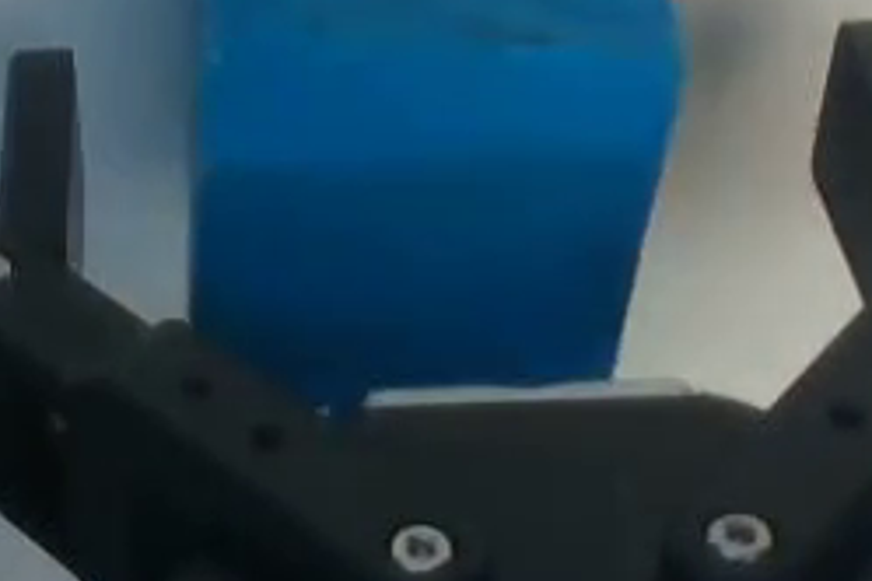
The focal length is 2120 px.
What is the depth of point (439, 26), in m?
0.211
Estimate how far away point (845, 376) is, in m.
0.151
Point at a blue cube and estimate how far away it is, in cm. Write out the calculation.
Pixel: (443, 33)
Endpoints: (201, 104), (670, 116)
Span in the image = √((670 − 201)² + (116 − 104)²) = 469 px
True span ≈ 4.6 cm
Distance = focal length × true span / span in the image = 2120 × 4.6 / 469 = 20.8 cm
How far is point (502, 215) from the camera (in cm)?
21.9
